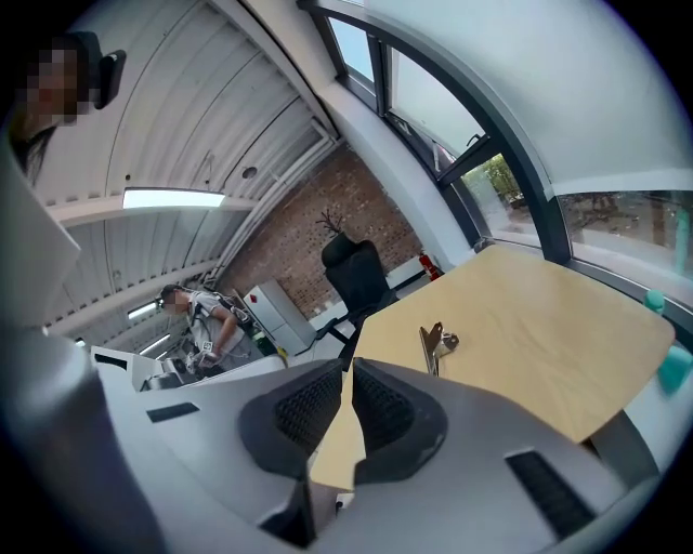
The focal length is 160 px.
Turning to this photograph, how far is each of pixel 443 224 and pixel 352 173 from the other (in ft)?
5.900

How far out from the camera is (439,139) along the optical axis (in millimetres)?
980

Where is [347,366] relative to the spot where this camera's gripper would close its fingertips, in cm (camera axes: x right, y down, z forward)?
(0.7, 51.0, 87.3)

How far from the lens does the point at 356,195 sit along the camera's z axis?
2487 millimetres

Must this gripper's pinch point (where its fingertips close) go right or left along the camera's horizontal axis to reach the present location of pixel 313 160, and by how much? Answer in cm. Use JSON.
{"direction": "left", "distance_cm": 52.2}

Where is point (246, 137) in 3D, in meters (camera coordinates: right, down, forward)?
(-1.231, -1.723, 1.450)

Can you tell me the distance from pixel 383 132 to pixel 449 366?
1.800 m

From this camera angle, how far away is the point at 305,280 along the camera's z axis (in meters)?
3.101

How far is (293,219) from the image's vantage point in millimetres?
2799

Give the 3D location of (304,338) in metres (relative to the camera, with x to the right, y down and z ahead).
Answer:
(-0.798, 1.129, 2.951)

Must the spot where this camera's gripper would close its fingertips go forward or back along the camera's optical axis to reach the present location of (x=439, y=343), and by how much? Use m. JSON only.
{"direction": "forward", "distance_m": 0.185}

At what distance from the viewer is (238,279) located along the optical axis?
11.303ft

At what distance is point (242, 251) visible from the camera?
320.4 cm

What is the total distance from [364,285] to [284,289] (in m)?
2.487

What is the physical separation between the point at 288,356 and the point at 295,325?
772mm

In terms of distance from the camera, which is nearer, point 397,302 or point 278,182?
point 397,302

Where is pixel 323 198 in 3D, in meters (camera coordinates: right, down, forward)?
(-0.404, -1.358, 2.605)

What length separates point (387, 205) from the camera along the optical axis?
7.971 ft

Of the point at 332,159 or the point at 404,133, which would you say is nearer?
the point at 404,133

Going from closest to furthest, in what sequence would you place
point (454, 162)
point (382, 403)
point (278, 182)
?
1. point (382, 403)
2. point (454, 162)
3. point (278, 182)

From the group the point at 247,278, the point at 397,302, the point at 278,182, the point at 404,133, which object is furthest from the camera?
the point at 247,278

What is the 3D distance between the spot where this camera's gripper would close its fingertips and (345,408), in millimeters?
336

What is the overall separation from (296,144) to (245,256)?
2.444 metres

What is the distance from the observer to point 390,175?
149.0 cm

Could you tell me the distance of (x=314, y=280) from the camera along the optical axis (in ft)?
10.065

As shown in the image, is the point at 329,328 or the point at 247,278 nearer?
the point at 329,328

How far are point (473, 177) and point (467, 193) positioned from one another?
209mm
